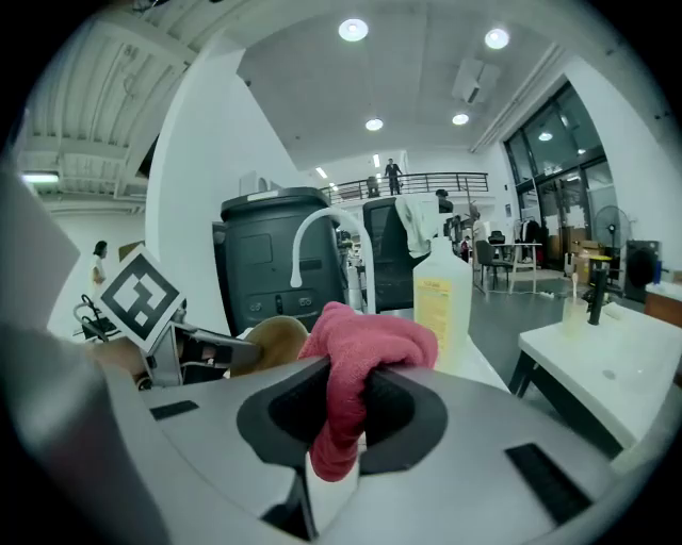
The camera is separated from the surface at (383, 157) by 16 ft.
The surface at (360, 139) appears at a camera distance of 15 ft.
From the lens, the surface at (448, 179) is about 15 ft away.
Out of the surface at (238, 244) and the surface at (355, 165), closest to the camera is the surface at (238, 244).
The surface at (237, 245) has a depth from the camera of 2 ft.
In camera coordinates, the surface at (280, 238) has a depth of 2 ft.
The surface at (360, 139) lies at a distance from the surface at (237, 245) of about 20 ft.
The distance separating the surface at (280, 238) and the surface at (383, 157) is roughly 20 ft.
